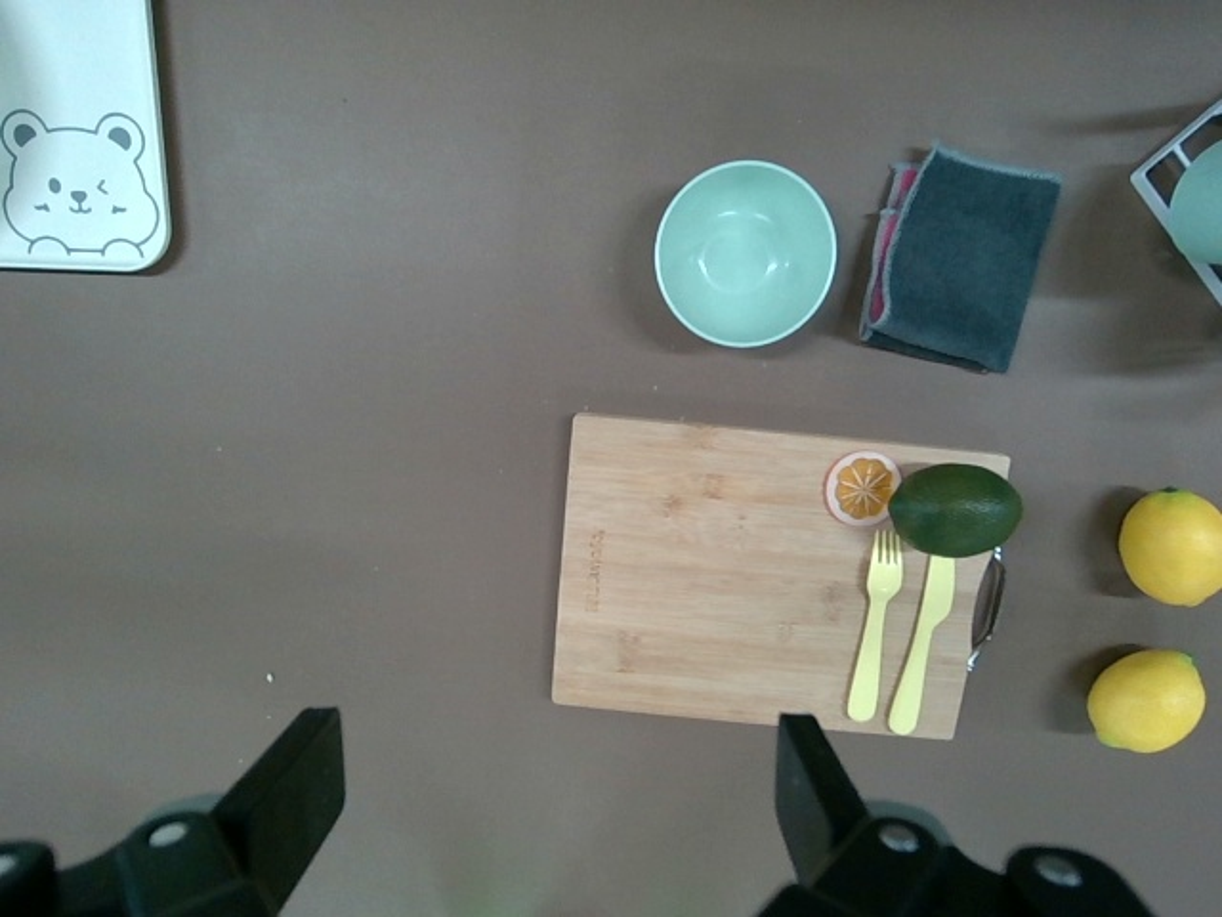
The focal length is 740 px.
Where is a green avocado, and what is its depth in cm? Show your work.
Location: (951, 511)
Opposite edges: (955, 465), (955, 556)
Apparent size = 556 - 465 = 91 px
Actual size ≈ 6.3 cm
Depth = focal length * actual size / apparent size = 740 * 6.3 / 91 = 51.2 cm
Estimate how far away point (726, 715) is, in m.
0.594
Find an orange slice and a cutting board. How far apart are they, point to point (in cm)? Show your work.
Orange slice: at (860, 488), depth ≈ 54.9 cm
Cutting board: at (715, 581), depth ≈ 57.1 cm
Gap across the image ≈ 12.8 cm
Depth gap = 57.1 - 54.9 = 2.2 cm
Distance = sqrt(gap across the image^2 + depth gap^2) = sqrt(12.8^2 + 2.2^2) = 13.0 cm
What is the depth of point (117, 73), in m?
0.523
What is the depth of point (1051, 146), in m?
0.516
